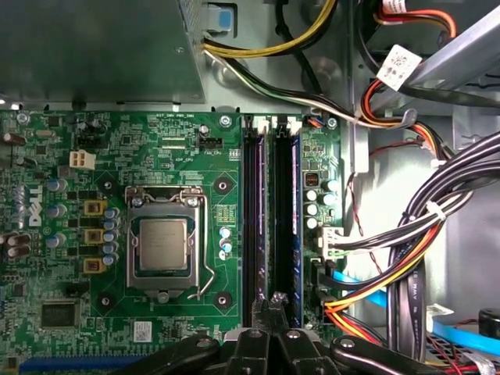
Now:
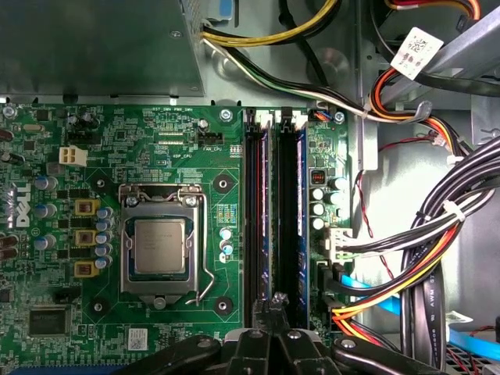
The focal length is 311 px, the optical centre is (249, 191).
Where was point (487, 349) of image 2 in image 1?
[469, 340]
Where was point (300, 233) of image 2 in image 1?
[295, 232]
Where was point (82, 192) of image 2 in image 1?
[90, 193]
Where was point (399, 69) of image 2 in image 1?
[384, 81]
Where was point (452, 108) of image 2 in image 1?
[440, 114]
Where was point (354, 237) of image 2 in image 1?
[345, 235]
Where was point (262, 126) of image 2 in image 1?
[259, 132]
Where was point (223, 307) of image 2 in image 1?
[223, 301]
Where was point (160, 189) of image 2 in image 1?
[164, 190]
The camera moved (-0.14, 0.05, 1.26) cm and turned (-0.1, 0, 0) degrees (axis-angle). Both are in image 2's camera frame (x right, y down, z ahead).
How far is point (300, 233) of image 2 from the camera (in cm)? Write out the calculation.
In image 1: (295, 232)
Lens distortion: small
With the camera's turn undone = (295, 232) rotated by (0.1, 0, 0) degrees = (295, 231)
Disparity in x = 295 - 300 = -5 px, too small to triangulate
Estimated depth ~ 17.8 cm
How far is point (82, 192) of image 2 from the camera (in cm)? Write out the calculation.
In image 1: (90, 193)
Lens distortion: small
With the camera's turn undone = (90, 193) rotated by (0.1, 0, 0) degrees = (90, 192)
Disparity in x = 90 - 82 = 8 px, too small to triangulate
Estimated depth ~ 18.9 cm
